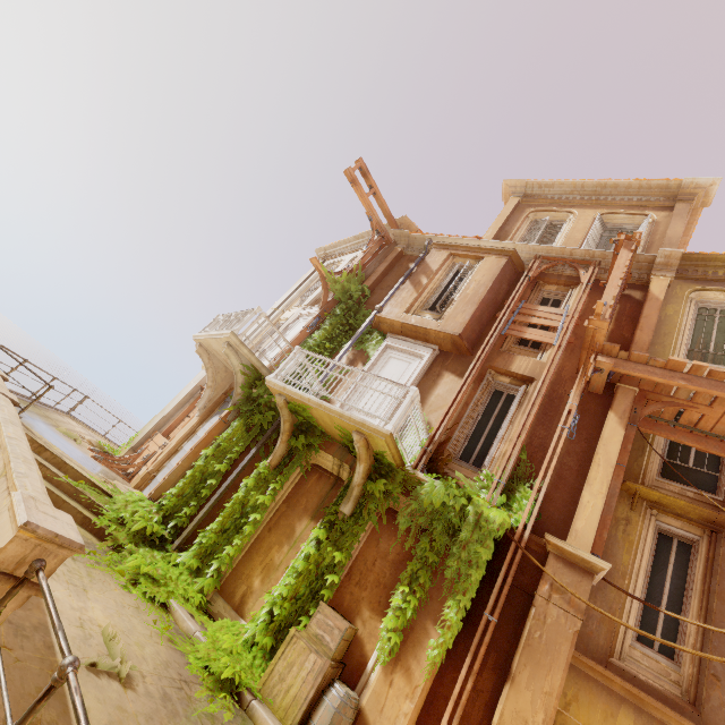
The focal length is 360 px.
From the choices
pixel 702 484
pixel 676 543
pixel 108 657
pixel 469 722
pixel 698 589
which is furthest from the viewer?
pixel 702 484

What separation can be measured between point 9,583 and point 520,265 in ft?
41.7

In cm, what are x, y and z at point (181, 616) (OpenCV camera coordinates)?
(-316, 445, 634)

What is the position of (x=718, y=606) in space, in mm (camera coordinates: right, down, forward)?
(6480, 4440, 6594)

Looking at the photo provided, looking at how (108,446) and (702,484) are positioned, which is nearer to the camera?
(702,484)

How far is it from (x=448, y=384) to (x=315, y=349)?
435 centimetres

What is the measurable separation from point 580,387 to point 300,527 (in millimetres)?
6976

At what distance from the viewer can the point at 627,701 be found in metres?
6.05

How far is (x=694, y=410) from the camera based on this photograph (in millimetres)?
7598

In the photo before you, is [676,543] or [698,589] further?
[676,543]

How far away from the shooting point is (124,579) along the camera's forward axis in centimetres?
640

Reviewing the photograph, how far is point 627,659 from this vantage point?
669 cm

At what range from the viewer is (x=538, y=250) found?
11453 mm

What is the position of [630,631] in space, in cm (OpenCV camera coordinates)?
(508, 510, 687)

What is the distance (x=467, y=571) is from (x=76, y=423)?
16395 mm

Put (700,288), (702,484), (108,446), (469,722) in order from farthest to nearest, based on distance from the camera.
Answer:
(108,446), (700,288), (702,484), (469,722)

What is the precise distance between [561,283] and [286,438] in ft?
30.2

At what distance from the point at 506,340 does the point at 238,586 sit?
8.88 metres

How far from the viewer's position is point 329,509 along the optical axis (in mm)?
7863

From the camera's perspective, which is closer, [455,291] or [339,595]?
[339,595]

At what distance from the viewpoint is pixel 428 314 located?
11.1 metres

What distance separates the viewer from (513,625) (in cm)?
599

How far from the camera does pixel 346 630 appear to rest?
609 cm
